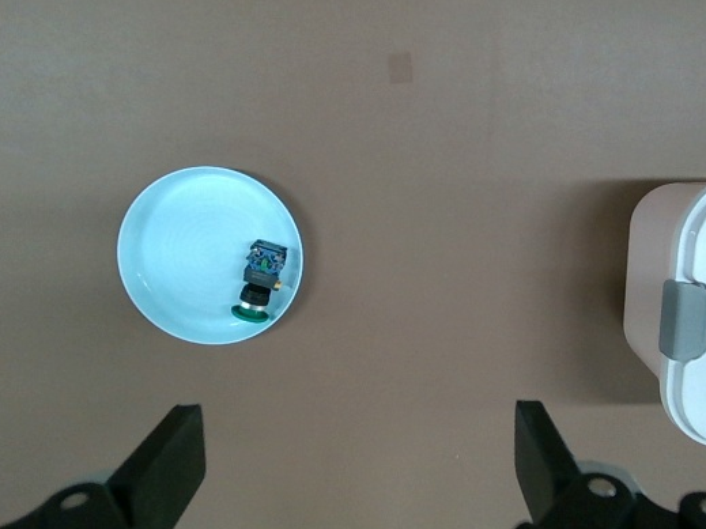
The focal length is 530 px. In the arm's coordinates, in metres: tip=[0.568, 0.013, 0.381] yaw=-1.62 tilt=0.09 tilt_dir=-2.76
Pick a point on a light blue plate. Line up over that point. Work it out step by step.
Light blue plate: pixel (191, 227)
Spot straight below the gripper: (372, 209)
Gap right in the image ≈ -0.186 m
Gap up in the image ≈ -0.014 m
Image right, in the arm's axes = (cos(yaw), sin(yaw)) = (cos(-1.62), sin(-1.62)) = (-0.049, -0.999)
Image up, in the arm's axes = (-sin(yaw), cos(yaw)) = (0.999, -0.049)
Move = gap right × image right + gap up × image up = -0.186 × (-0.049, -0.999) + (-0.014) × (0.999, -0.049) = (-0.005, 0.186) m
Goal = tip + move = (0.568, 0.013) + (-0.005, 0.186) = (0.563, 0.199) m
Distance to move = √((-0.005)² + 0.186²) = 0.186 m
Lined up before the move (within 0.02 m)? 0.186 ≥ 0.02, so no
